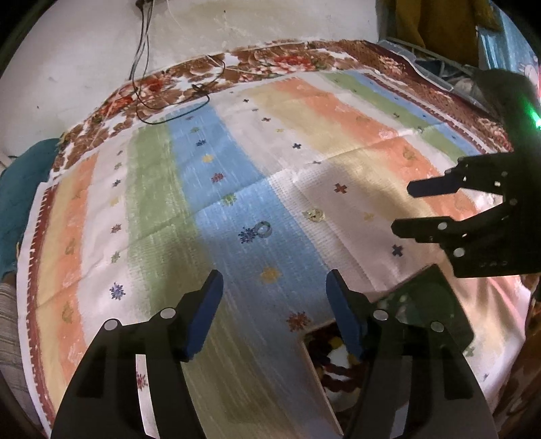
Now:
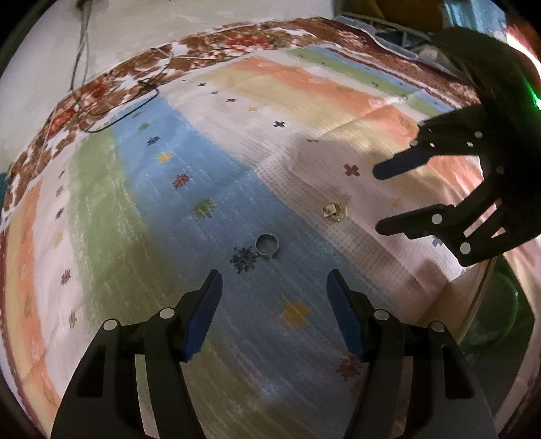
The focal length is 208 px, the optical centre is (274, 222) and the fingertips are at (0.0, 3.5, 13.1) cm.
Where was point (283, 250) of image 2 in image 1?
[273, 234]
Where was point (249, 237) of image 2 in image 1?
[254, 222]
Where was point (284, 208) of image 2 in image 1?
[282, 208]
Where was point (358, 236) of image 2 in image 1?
[327, 234]
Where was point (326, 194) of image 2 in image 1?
[313, 202]
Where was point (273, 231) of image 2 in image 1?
[270, 221]
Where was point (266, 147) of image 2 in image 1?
[280, 164]
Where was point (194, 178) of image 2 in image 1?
[227, 178]
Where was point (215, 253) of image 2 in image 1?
[230, 228]
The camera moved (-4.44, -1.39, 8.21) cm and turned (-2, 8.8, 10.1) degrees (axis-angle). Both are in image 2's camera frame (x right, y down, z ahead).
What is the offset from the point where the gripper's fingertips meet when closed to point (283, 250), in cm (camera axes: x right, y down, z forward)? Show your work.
Match in image 1: (273, 234)
Lens distortion: small
Without the rotation = (273, 234) rotated by (2, -8.8, -10.1) degrees = (242, 230)
Shift in x = 242 - 283 = -41 px
Pixels from centre = 242 - 274 = -32 px
Depth = (focal length * move right - pixels from centre * move ahead) / shift = (208 * (-4.44) - (-32) * 8.21) / (-41) = (-923.52 - (-262.72)) / (-41) = -660.8 / (-41) = 16.1 cm
Right of the camera = (x - centre x) * depth / focal length = (283 - 274) * 16.1 / 208 = 0.7 cm
Down from the camera = (y - centre y) * depth / focal length = (250 - 222) * 16.1 / 208 = 2.2 cm
Offset = (right, down, depth) - fingertips = (0.7, 2.2, 16.1) - (0.0, 3.5, 13.1) = (0.7, -1.3, 3.0) cm
Between the fingers? no
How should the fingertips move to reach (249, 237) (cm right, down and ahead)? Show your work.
Match in image 1: (254, 222)
Lens distortion: small
Without the rotation = (254, 222) rotated by (2, -8.8, -10.1) degrees = (221, 221)
Shift in x = 221 - 249 = -28 px
Pixels from centre = 221 - 274 = -53 px
Depth = (focal length * move right - pixels from centre * move ahead) / shift = (208 * (-4.44) - (-53) * 8.21) / (-28) = (-923.52 - (-435.13)) / (-28) = -488.39 / (-28) = 17.4 cm
Right of the camera = (x - centre x) * depth / focal length = (249 - 274) * 17.4 / 208 = -2.1 cm
Down from the camera = (y - centre y) * depth / focal length = (237 - 222) * 17.4 / 208 = 1.3 cm
Offset = (right, down, depth) - fingertips = (-2.1, 1.3, 17.4) - (0.0, 3.5, 13.1) = (-2.1, -2.2, 4.3) cm
Between the fingers? no
